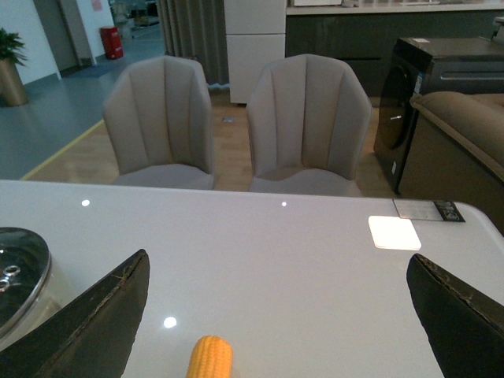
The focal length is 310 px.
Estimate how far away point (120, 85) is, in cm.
115.8
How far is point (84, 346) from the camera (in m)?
0.07
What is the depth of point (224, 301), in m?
0.51
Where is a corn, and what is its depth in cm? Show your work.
Location: (210, 358)
Endpoints: (190, 356), (232, 356)
Span in pixels = 232 - 190 = 42 px
True span ≈ 5.0 cm
Depth = focal length × true span / span in pixels = 310 × 5.0 / 42 = 36.9 cm
